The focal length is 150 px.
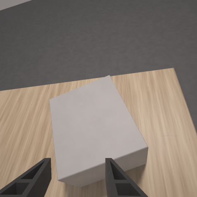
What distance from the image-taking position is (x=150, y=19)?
6.738ft

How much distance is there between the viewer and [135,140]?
17.6cm

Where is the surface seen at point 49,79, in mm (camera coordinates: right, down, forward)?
(-629, -245, 1830)

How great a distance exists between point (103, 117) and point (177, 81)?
19.9 centimetres

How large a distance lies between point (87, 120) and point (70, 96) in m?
0.06

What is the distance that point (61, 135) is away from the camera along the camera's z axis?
20.2 cm

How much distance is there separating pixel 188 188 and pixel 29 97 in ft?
1.26

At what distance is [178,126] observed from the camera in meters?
0.26

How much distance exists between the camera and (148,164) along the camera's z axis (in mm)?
234

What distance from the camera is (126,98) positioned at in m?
0.32

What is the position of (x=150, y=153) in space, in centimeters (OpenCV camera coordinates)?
(8.4, 9.0, 24.3)

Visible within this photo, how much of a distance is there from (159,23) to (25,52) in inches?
82.07

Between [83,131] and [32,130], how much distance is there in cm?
18.3

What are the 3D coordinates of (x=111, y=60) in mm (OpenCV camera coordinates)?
(146, -456, 1760)

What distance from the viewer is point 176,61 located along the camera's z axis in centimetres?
151.7

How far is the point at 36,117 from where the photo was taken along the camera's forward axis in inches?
13.50

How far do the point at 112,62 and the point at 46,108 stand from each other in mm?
1475

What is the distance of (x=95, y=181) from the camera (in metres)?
0.23
